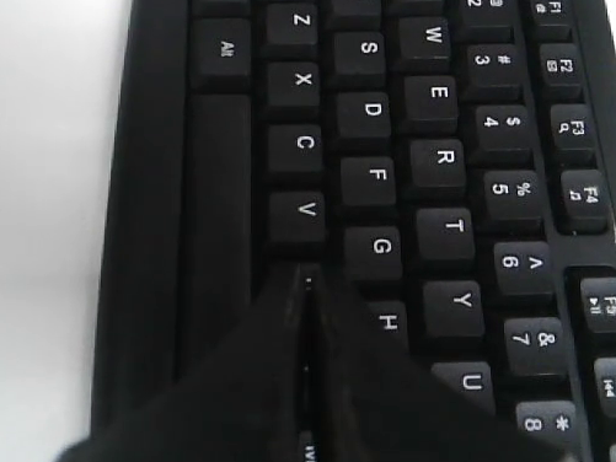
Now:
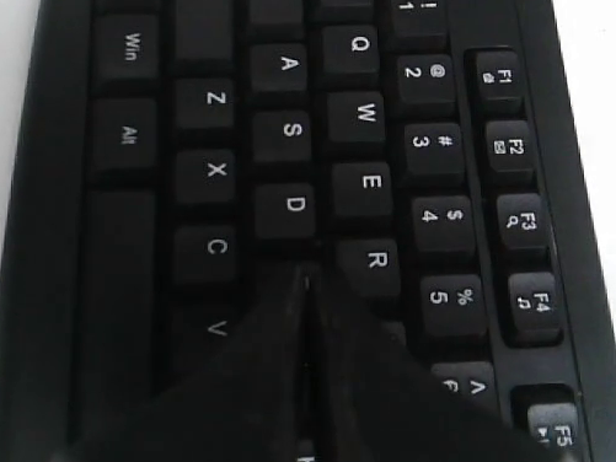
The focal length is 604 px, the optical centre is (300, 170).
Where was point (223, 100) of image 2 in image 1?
[307, 21]
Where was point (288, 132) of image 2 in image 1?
[365, 49]
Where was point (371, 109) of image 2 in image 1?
[438, 32]
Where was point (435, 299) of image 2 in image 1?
[497, 190]
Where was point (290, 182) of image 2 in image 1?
[367, 92]
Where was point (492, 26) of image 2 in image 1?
out of view
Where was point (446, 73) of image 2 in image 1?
[504, 3]
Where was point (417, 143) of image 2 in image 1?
[479, 61]
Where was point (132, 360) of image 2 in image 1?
[234, 233]
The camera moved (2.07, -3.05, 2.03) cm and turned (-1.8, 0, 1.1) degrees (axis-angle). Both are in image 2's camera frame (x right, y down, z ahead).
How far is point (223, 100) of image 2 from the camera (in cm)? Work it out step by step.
In image 1: (307, 21)
Lens distortion: small
Corrected for the turn = (307, 21) rotated by (1.8, 0, -1.1) degrees = (304, 1)
Shift in y = 1 − 100 = -99 px
Pixels from centre = 1 − 170 = -169 px
Depth = (focal length × move down − pixels from centre × move ahead) ÷ shift = (604 × (-3.05) − (-169) × 2.03) ÷ (-99) = (-1842.2 − (-343.07)) ÷ (-99) = -1499.13 ÷ (-99) = 15.1 cm
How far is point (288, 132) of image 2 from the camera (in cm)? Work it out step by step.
In image 1: (365, 49)
Lens distortion: small
Corrected for the turn = (365, 49) rotated by (1.8, 0, -1.1) degrees = (363, 28)
Shift in y = 28 − 132 = -104 px
Pixels from centre = 28 − 170 = -142 px
Depth = (focal length × move down − pixels from centre × move ahead) ÷ shift = (604 × (-3.05) − (-142) × 2.03) ÷ (-104) = (-1842.2 − (-288.26)) ÷ (-104) = -1553.94 ÷ (-104) = 14.9 cm
